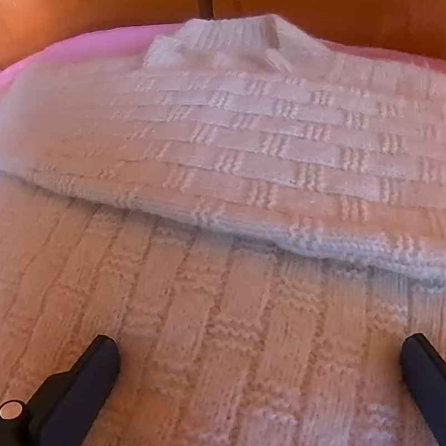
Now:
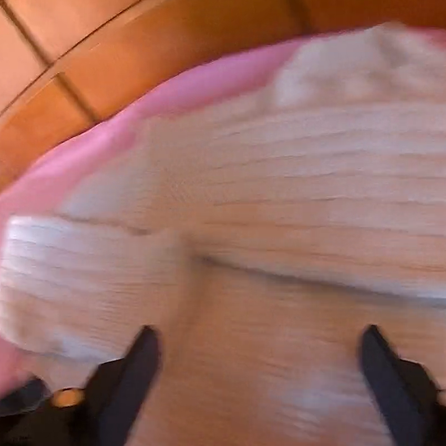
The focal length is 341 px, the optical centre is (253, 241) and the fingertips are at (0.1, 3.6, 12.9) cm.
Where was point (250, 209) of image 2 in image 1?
[86, 143]
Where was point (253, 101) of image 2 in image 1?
[127, 61]
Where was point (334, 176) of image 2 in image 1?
[173, 123]
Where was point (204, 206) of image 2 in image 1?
[47, 139]
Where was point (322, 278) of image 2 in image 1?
[130, 206]
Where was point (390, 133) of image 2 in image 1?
[240, 96]
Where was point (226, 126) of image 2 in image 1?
[93, 77]
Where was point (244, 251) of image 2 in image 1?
[66, 175]
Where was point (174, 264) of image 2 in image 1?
[3, 185]
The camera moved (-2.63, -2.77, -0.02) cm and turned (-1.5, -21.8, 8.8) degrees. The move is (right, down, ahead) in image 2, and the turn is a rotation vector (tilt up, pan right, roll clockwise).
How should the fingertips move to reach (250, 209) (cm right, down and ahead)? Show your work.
Same point in image 1: (86, 143)
Lens distortion: too large to triangulate
Estimated depth ≈ 16.8 cm
Right of the camera = (x − centre x) × depth / focal length = (250 − 253) × 16.8 / 341 = -0.1 cm
Down from the camera = (y − centre y) × depth / focal length = (209 − 241) × 16.8 / 341 = -1.6 cm
From the fingertips = (right, down, depth) − fingertips = (-0.1, -1.6, 16.8) − (0.1, 3.6, 12.9) = (-0.2, -5.2, 3.9) cm
Between the fingers? no
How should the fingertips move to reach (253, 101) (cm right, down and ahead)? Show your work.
Same point in image 1: (127, 61)
Lens distortion: too large to triangulate
Estimated depth ≈ 22.8 cm
Right of the camera ≈ 0.0 cm
Down from the camera ≈ -10.0 cm
From the fingertips = (right, down, depth) − fingertips = (0.0, -10.0, 22.8) − (0.1, 3.6, 12.9) = (-0.1, -13.6, 9.9) cm
Between the fingers? no
